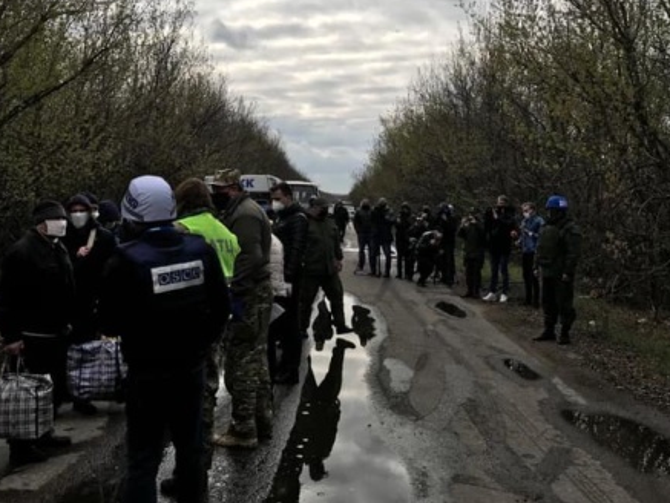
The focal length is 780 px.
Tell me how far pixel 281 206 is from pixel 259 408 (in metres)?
2.71

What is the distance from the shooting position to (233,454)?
19.2 ft

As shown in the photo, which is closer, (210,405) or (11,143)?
(210,405)

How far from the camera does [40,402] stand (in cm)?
557

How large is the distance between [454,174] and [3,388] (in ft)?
92.6

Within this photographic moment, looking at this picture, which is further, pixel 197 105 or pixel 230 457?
pixel 197 105

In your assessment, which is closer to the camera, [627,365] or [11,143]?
[627,365]

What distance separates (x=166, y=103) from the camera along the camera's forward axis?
1006 inches

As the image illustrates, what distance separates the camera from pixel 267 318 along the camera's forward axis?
20.3 ft

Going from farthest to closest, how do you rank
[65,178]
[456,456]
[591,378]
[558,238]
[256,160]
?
[256,160]
[65,178]
[558,238]
[591,378]
[456,456]

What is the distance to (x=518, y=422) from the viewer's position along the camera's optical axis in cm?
705

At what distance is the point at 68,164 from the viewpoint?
16722mm

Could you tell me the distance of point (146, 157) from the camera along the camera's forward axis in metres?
24.7

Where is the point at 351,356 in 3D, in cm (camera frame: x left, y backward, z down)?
(-21, -985, 132)

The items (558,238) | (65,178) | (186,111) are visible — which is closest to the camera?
(558,238)

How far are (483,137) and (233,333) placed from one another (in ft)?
80.0

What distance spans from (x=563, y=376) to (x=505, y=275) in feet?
24.3

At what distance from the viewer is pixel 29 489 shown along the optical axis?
520 cm

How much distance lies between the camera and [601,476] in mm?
5680

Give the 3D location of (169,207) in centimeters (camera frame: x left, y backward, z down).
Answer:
(85, -407, -22)

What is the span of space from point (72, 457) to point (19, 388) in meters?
0.71

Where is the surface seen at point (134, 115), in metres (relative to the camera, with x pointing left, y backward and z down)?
(5.63, -22.25, -3.81)

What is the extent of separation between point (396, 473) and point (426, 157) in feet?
114
